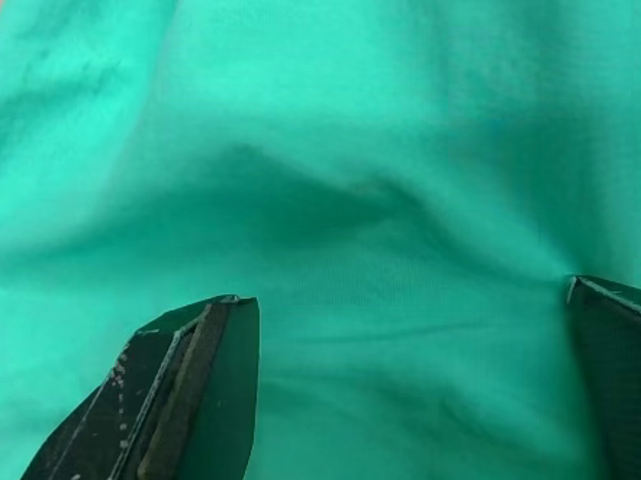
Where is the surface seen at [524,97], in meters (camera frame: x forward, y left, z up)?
(0.084, -0.030, 0.021)

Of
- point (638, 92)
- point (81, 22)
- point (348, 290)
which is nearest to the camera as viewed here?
point (638, 92)

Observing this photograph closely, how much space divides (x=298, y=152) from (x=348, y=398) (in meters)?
0.044

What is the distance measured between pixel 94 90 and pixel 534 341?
0.380 ft

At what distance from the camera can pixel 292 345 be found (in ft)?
0.352

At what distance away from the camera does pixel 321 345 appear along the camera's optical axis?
105 millimetres

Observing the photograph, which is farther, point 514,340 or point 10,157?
point 10,157

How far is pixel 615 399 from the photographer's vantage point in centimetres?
7.6

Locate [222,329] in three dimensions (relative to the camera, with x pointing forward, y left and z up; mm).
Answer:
(78, 13, -12)

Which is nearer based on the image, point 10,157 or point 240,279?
point 240,279

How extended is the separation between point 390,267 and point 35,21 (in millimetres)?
113

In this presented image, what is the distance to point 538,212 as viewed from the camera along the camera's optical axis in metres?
0.088

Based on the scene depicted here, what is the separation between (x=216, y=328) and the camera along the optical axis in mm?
78

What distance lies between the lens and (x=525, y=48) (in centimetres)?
8.2

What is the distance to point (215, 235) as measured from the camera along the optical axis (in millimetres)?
112

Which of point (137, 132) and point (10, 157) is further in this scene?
point (10, 157)

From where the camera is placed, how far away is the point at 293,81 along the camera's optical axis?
9.6 centimetres

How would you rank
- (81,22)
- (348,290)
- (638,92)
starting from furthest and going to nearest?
(81,22)
(348,290)
(638,92)

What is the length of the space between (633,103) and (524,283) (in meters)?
0.031

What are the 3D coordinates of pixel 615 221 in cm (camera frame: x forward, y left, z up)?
(8.3, -4.4, 0.3)

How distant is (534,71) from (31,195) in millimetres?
119

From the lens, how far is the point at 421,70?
9.1 cm
